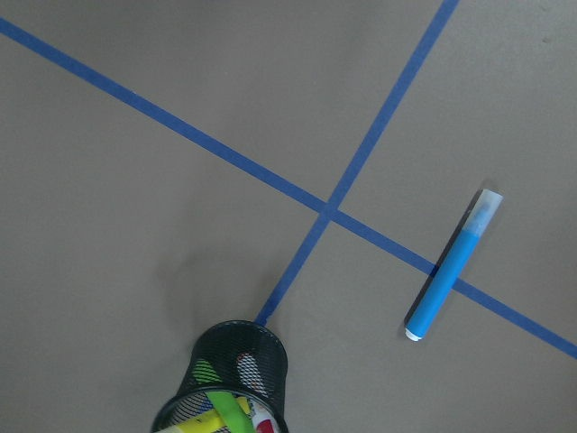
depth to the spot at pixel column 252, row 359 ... 0.320 meters
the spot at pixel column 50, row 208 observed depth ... 0.331 meters
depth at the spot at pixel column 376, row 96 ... 0.312 meters
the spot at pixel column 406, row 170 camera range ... 0.322 meters
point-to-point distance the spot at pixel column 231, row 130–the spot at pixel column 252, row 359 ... 0.176 meters
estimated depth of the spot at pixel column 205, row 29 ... 0.303 meters
